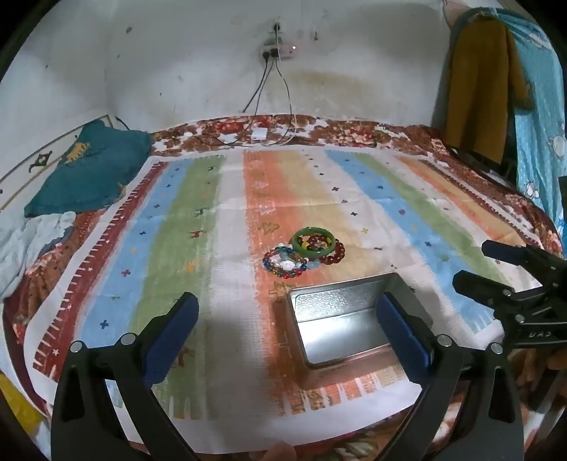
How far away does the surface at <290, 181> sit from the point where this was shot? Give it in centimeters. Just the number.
59.7
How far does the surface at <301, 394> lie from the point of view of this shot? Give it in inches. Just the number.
7.3
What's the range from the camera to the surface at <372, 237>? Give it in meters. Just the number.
0.413
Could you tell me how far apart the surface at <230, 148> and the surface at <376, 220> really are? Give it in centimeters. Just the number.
62.5
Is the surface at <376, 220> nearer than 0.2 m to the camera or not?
No
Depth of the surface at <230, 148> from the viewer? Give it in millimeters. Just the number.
797
